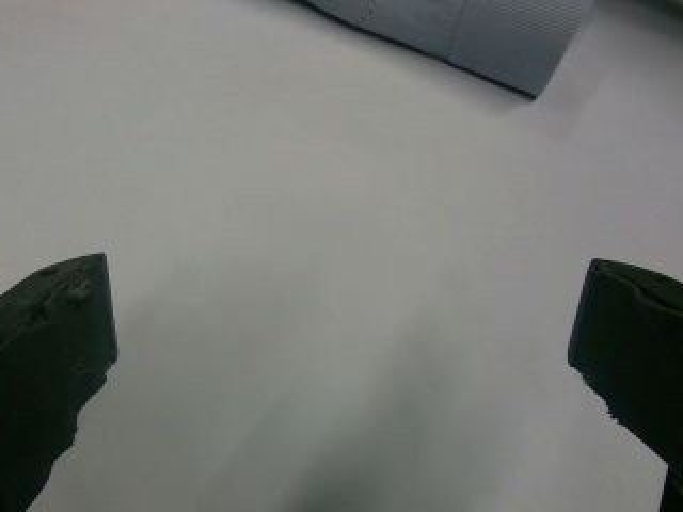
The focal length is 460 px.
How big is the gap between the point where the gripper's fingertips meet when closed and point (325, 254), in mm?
69

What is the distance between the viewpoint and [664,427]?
7.4 centimetres

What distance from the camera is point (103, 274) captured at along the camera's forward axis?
81 millimetres

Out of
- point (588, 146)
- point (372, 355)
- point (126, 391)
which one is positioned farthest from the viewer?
point (588, 146)

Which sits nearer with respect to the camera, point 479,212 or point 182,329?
point 182,329

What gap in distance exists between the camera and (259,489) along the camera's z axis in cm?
13.1

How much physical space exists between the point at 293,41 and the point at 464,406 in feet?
0.702

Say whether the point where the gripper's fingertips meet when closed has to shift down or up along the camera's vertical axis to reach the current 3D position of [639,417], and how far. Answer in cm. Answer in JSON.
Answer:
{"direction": "down", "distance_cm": 1.8}

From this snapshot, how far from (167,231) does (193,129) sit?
60mm

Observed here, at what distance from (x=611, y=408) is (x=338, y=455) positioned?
82 mm

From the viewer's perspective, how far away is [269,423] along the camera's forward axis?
14.2 cm

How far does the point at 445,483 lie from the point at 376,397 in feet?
0.103

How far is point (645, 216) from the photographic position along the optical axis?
8.83 inches

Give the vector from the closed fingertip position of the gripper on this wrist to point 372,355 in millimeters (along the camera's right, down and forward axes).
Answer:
(11, 27, 48)

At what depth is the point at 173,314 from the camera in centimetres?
15.7

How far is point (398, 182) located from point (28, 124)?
0.555 ft

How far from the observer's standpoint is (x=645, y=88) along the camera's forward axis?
0.947ft

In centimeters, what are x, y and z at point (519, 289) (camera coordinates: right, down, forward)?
(6.9, 1.3, 18.8)

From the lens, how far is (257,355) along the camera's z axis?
0.507 feet

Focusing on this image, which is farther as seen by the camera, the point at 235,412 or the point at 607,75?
the point at 607,75

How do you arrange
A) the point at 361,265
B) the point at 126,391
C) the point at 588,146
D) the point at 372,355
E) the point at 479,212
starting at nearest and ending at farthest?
the point at 126,391 → the point at 372,355 → the point at 361,265 → the point at 479,212 → the point at 588,146

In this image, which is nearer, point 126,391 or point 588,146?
point 126,391

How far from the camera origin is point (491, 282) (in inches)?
7.40

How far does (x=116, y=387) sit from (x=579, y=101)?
27.4 cm

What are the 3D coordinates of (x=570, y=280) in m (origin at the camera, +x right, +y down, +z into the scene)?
(0.092, 0.010, 0.196)

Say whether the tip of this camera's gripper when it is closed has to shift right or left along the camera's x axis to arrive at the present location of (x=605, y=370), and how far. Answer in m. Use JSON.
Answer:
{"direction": "right", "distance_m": 0.047}

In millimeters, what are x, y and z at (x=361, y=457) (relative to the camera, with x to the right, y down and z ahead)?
(6, 61, 141)
